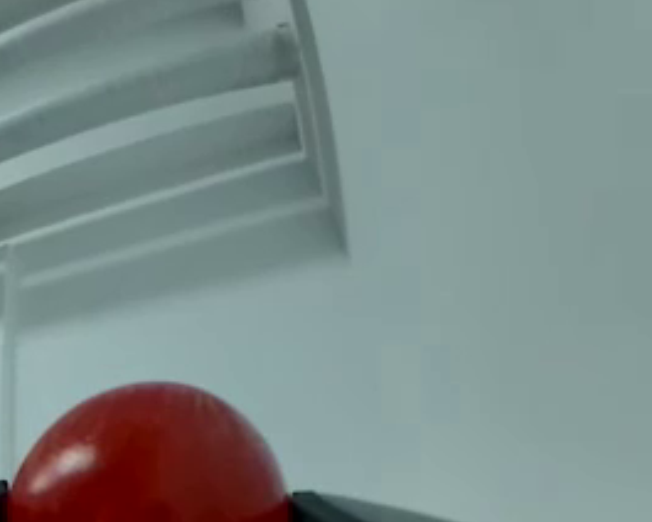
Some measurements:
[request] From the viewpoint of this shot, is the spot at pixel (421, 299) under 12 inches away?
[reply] no
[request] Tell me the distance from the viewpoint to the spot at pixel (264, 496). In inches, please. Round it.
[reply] 3
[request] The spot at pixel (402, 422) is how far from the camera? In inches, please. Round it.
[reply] 31
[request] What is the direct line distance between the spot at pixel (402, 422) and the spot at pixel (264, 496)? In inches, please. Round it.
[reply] 31
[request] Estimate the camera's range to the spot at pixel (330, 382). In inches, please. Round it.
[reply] 32
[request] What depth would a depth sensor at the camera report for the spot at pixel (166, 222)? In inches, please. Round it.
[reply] 37
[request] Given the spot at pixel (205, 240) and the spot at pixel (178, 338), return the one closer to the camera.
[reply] spot at pixel (178, 338)
